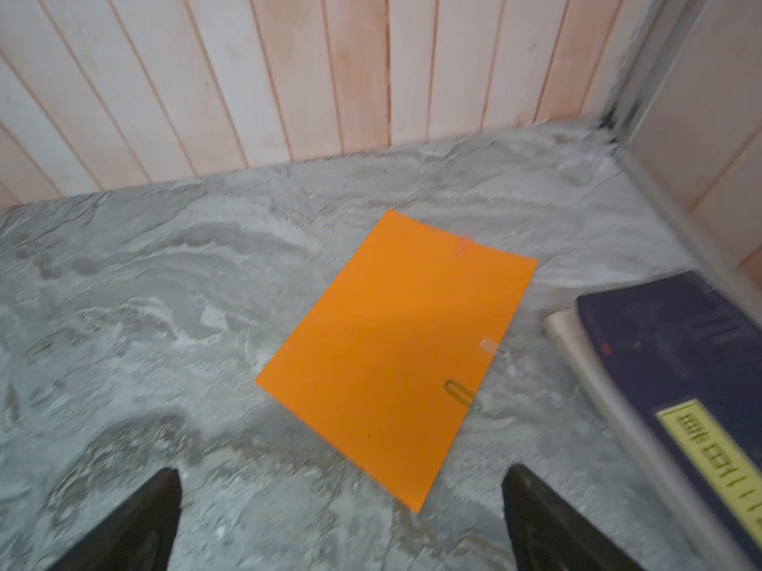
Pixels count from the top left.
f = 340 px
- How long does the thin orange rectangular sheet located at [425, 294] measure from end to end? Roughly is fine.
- 22 cm.
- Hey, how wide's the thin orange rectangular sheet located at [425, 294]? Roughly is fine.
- 15 cm.
